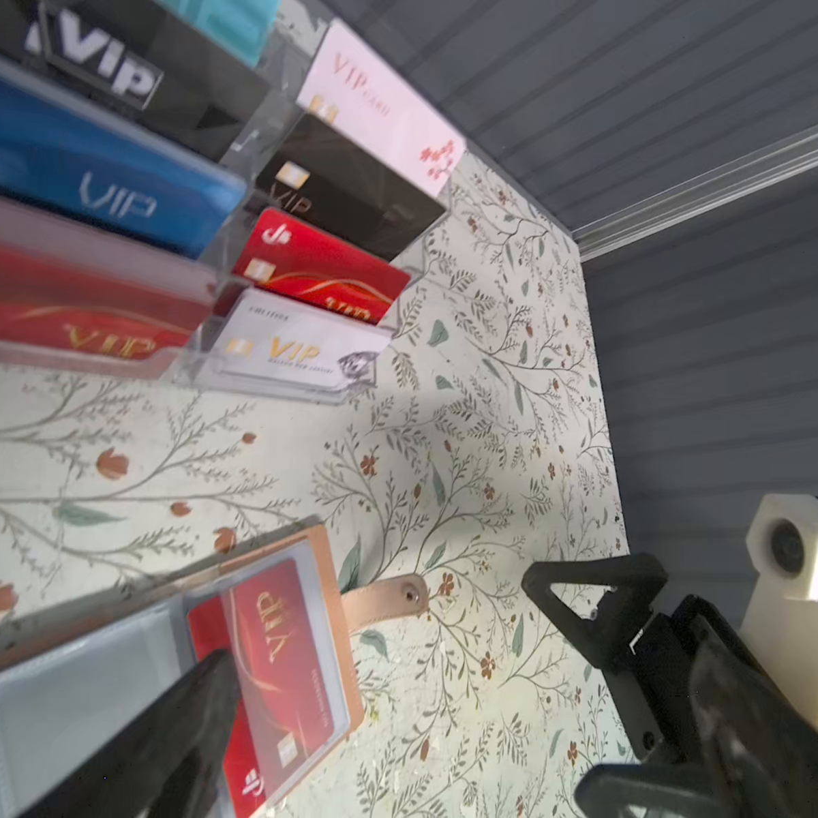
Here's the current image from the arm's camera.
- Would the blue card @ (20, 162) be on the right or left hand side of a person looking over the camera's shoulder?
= left
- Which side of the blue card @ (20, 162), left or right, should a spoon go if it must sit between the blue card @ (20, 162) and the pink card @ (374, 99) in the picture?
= right
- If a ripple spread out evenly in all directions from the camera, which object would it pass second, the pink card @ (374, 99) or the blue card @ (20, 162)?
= the pink card
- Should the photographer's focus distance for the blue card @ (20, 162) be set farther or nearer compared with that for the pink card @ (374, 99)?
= nearer
